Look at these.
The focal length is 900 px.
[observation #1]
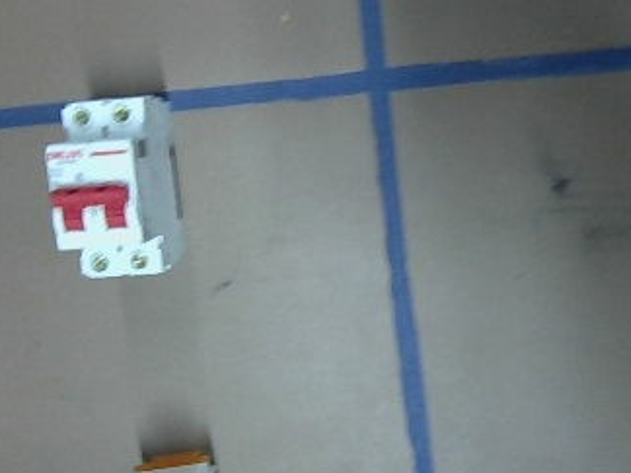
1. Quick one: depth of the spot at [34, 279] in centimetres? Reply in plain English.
It's about 45.2 centimetres away.
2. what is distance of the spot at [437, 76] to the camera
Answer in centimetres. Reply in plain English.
I'd estimate 41.5 centimetres.
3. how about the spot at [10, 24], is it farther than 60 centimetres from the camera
no
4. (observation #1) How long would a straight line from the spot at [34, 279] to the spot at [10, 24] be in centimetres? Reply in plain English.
Estimated: 12.4 centimetres.
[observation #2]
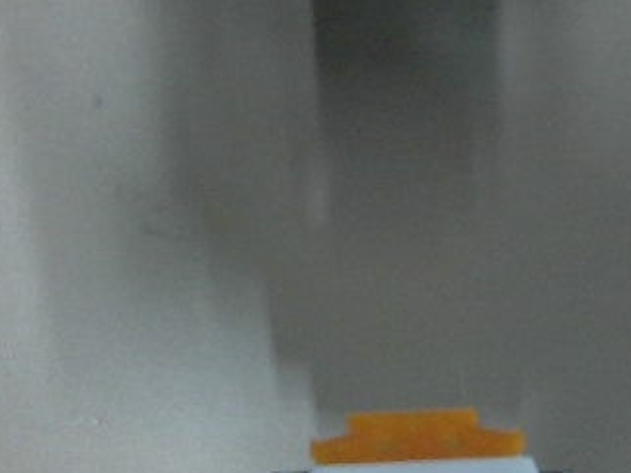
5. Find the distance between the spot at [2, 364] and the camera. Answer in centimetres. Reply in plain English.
The depth is 20.5 centimetres.
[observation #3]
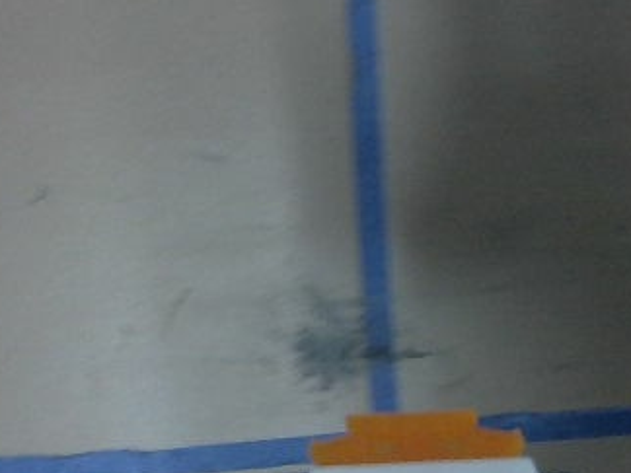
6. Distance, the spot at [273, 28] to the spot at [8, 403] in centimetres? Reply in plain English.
It's about 16.0 centimetres.
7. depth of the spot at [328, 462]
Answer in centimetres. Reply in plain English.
I'd estimate 16.1 centimetres.
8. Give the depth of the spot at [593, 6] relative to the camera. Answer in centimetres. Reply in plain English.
Roughly 29.6 centimetres from the viewpoint.
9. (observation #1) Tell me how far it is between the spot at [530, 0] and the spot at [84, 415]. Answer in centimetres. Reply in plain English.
I get 29.6 centimetres.
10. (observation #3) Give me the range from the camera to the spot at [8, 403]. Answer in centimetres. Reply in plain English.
Roughly 32.2 centimetres from the viewpoint.
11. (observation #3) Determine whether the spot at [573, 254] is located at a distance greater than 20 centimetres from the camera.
yes
